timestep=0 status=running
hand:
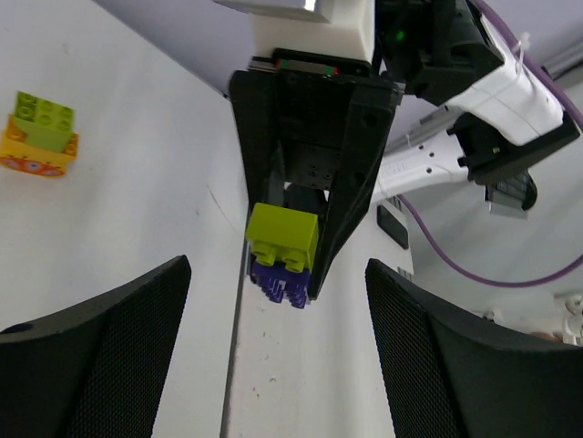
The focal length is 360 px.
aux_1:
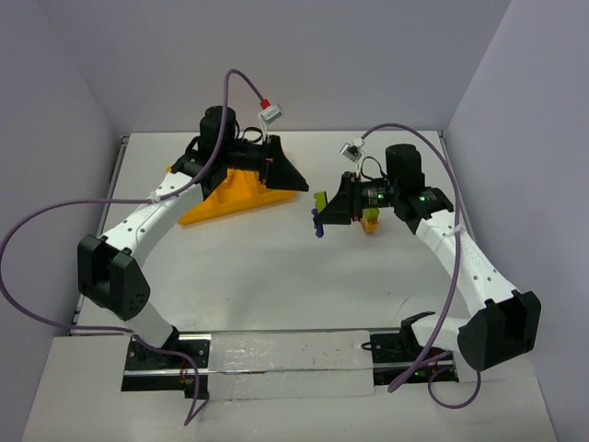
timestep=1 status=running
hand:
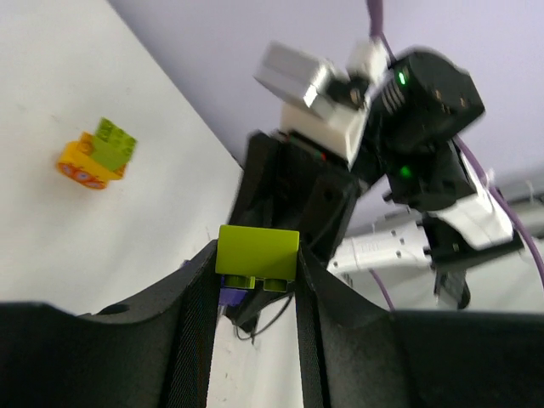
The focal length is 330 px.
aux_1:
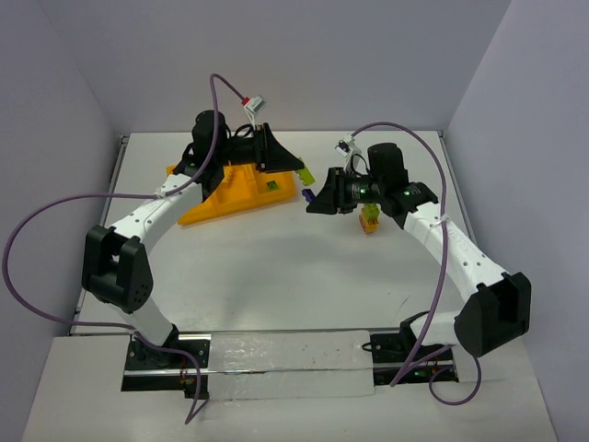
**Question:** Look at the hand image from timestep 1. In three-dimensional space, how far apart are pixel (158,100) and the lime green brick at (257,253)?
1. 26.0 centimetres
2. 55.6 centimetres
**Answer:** 2

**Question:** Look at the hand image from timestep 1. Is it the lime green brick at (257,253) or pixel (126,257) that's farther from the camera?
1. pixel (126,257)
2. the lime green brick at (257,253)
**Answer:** 1

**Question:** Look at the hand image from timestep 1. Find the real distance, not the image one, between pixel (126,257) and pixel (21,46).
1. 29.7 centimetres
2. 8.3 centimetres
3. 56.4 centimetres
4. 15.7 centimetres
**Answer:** 1

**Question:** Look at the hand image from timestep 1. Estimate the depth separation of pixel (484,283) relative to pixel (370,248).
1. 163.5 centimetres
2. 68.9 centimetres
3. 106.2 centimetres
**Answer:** 2

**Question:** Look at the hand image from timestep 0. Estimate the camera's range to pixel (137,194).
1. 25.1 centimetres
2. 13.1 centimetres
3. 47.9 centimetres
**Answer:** 3

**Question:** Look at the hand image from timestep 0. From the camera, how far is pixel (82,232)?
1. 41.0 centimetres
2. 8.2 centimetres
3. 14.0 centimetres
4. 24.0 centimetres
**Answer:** 1

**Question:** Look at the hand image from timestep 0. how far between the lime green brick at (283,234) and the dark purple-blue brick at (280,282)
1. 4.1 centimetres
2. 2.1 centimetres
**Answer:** 1

